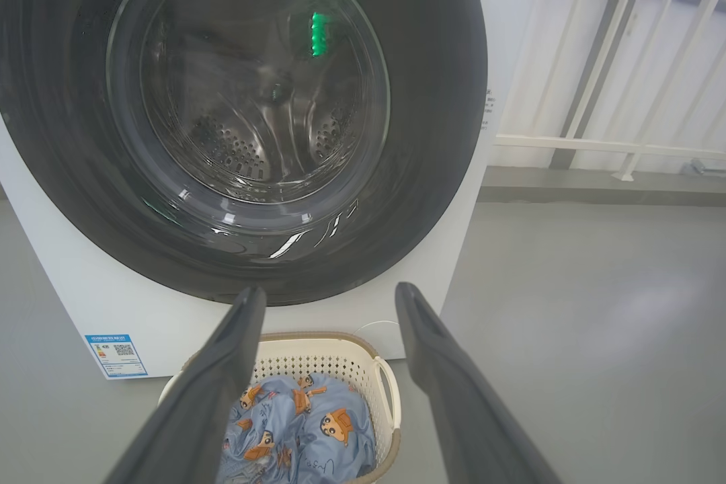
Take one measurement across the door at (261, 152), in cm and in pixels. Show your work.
Physical span ≈ 48.9 cm
Edges: (19, 152), (472, 152)
Span in the image = 472 - 19 = 453 px
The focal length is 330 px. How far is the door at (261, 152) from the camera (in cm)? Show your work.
Distance = focal length × physical span / span in the image = 330 × 48.9 / 453 = 35.6 cm
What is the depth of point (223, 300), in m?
0.462
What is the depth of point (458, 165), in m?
0.385
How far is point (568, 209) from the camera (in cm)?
138.8
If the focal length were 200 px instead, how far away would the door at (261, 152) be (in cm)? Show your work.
Distance = focal length × physical span / span in the image = 200 × 48.9 / 453 = 21.6 cm
